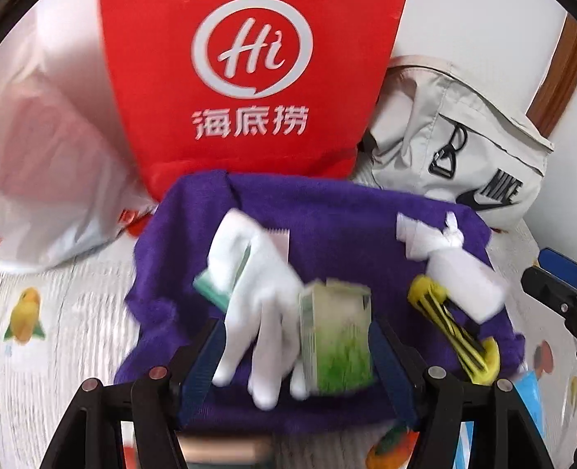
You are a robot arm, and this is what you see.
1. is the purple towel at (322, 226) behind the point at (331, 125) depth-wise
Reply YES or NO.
YES
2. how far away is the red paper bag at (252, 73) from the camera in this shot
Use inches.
6.3
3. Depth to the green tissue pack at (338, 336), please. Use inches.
5.9
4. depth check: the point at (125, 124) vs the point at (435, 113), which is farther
point at (435, 113)
